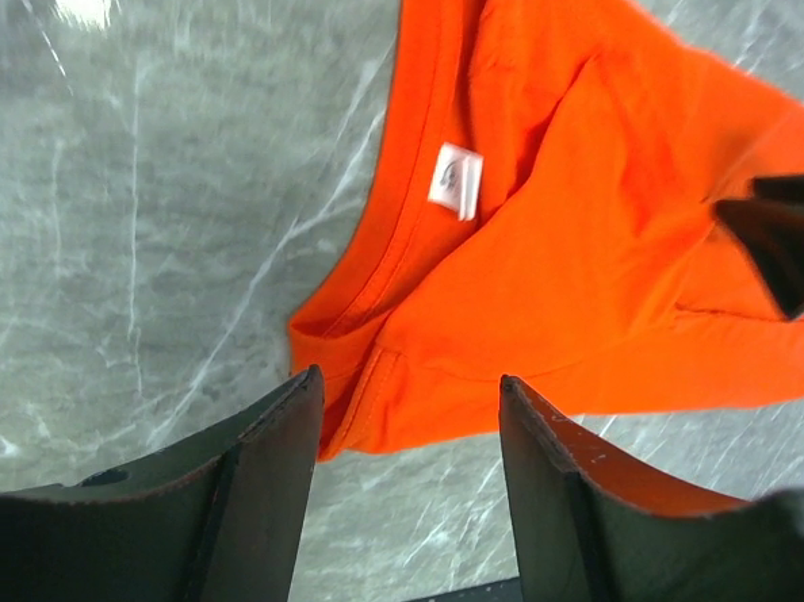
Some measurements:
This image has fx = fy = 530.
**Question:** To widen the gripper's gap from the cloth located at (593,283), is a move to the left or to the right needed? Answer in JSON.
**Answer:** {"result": "left"}

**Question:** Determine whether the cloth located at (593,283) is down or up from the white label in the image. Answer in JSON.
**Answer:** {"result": "down"}

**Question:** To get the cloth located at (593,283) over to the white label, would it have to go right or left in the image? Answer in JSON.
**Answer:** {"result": "left"}

